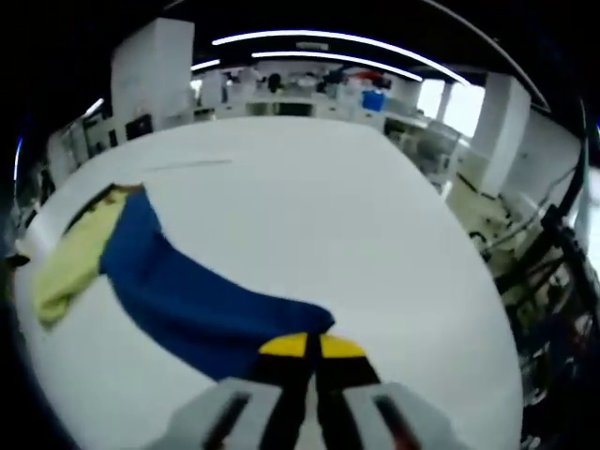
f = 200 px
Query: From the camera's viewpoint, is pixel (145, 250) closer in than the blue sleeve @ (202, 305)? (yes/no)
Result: No
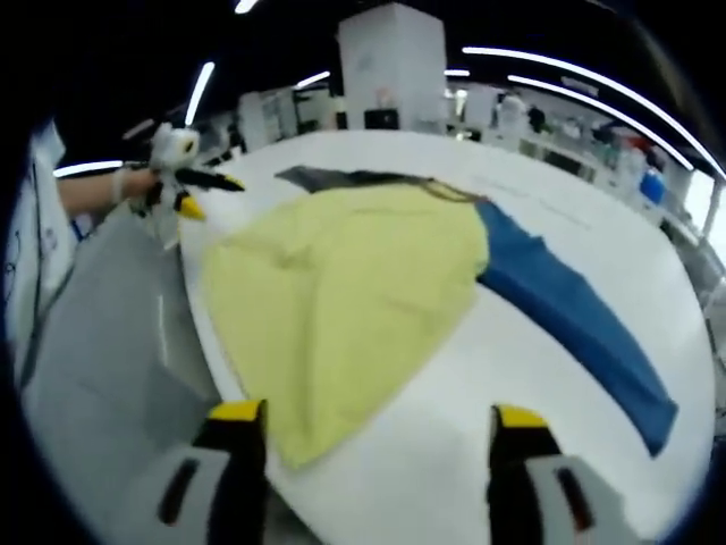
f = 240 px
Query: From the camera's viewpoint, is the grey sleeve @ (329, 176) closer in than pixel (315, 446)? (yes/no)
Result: No
